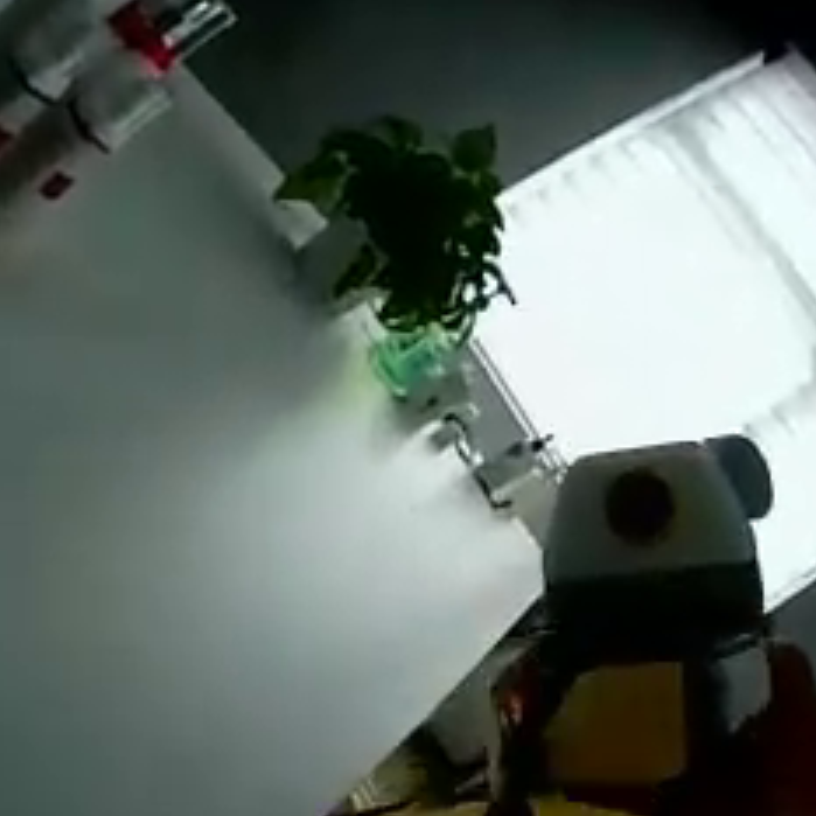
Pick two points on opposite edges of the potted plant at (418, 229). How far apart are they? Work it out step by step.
Real size ≈ 29.9 cm
Endpoints: (315, 234), (504, 225)
Apparent size = sqrt((504 - 315)^2 + (234 - 225)^2) = 189 px
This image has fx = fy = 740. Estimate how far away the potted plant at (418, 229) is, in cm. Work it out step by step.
Depth = focal length * real size / apparent size = 740 * 29.9 / 189 = 117.1 cm
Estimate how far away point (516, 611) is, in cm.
110.3
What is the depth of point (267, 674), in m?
0.339
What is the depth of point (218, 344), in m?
0.552
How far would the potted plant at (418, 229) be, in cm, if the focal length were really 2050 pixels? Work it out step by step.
Depth = focal length * real size / apparent size = 2050 * 29.9 / 189 = 324.3 cm
